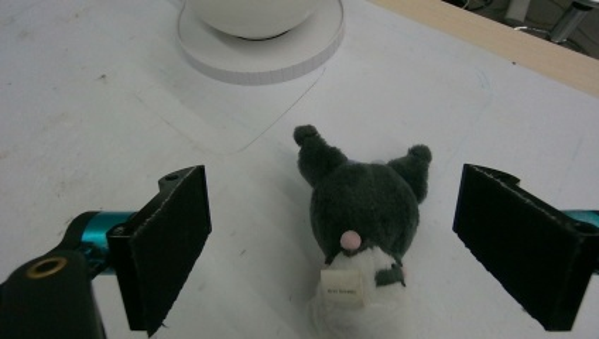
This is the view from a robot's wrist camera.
Q: Along the camera axes (x forward, y left, z up), how far is the small white tag from the camera in each direction? Give signed values in cm.
A: (13.2, -1.8, -4.8)
Q: Using the camera axes x forward, y left, z up, what are the x, y, z coordinates of the grey plush toy in cm?
A: (15.9, -3.7, -1.3)
